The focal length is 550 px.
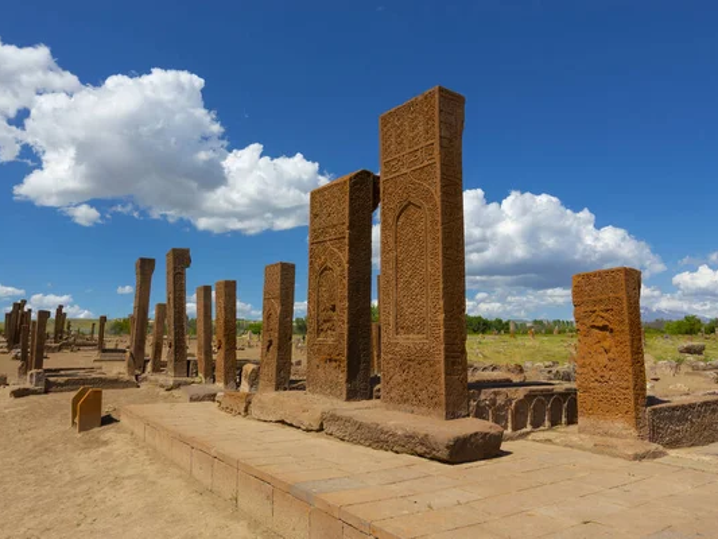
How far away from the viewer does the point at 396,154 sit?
6261mm

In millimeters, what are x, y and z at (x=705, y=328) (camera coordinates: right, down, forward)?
(33531, 5674, 54102)

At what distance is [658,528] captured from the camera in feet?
10.4

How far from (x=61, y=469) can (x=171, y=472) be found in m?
1.94

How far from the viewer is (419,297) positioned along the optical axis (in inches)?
228

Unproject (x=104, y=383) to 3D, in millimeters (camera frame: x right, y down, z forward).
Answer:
(-6264, 2799, 13312)

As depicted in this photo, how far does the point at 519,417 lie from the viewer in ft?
20.8

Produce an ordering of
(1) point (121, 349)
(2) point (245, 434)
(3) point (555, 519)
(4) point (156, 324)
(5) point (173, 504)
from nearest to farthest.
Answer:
(3) point (555, 519) < (5) point (173, 504) < (2) point (245, 434) < (4) point (156, 324) < (1) point (121, 349)

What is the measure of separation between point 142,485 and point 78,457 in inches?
89.2

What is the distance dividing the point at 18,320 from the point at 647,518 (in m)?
32.2

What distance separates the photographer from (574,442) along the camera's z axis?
18.8 ft

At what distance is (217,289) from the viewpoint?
13.1 m

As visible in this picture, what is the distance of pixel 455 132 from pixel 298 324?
74485mm

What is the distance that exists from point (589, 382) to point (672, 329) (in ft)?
193

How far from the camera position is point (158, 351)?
52.2 ft

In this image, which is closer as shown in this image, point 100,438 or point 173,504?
point 173,504

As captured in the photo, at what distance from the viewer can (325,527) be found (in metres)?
3.51

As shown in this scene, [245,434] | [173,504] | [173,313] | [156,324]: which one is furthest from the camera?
[156,324]

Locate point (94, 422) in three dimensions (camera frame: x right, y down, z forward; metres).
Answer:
(-4.33, 2.51, 8.87)

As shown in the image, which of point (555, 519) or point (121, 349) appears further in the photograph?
point (121, 349)

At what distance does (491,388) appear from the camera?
6.38 metres

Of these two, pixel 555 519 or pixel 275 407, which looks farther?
pixel 275 407

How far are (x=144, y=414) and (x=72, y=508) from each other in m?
2.65
